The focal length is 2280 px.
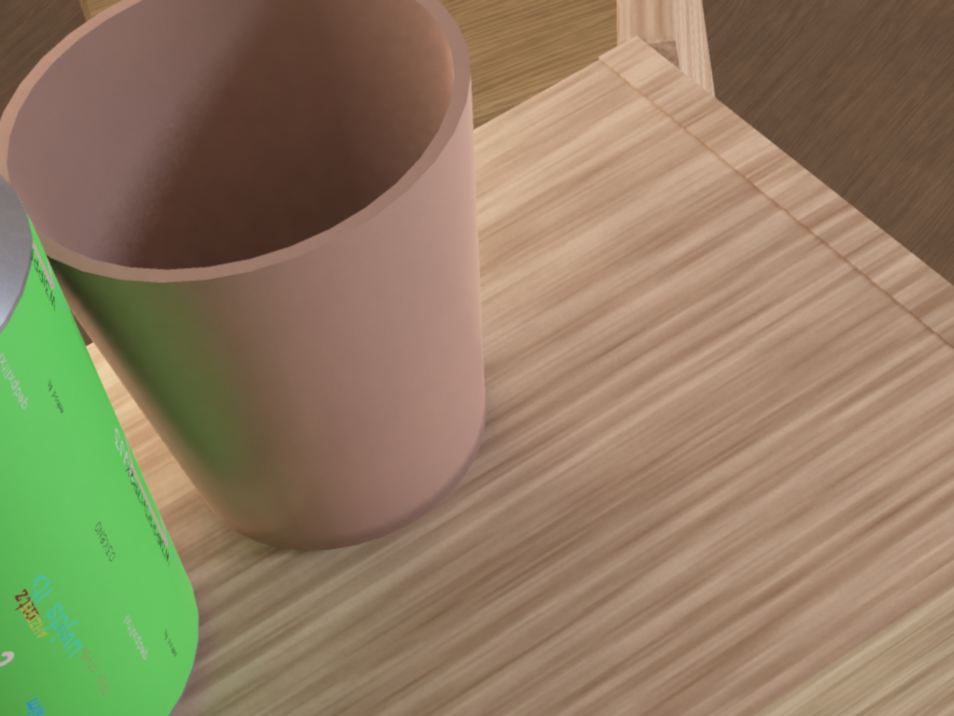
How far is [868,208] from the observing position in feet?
7.456

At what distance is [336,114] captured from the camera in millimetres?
455

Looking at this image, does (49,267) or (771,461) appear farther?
(771,461)

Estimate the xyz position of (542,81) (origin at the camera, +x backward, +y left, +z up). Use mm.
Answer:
(-1774, -51, 215)

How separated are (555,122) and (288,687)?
6.37 inches

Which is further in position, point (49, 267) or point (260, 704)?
point (260, 704)

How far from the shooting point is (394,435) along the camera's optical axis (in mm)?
428

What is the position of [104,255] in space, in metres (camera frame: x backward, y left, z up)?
(-0.444, 0.073, 0.020)

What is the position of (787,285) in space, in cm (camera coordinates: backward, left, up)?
(-47.8, -6.5, 1.5)

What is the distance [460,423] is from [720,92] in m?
2.028

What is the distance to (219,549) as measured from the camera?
456mm

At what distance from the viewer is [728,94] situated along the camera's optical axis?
2.430 meters

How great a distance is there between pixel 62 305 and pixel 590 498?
4.70 inches

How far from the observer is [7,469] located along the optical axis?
1.196 ft

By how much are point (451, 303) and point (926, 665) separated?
11.3 centimetres

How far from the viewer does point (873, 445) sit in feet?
1.457

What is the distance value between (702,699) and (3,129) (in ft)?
0.539

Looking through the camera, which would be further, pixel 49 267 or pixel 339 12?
pixel 339 12

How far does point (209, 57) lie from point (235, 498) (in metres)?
0.087

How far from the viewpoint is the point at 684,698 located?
1.350 feet

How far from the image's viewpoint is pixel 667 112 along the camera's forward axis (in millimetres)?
522
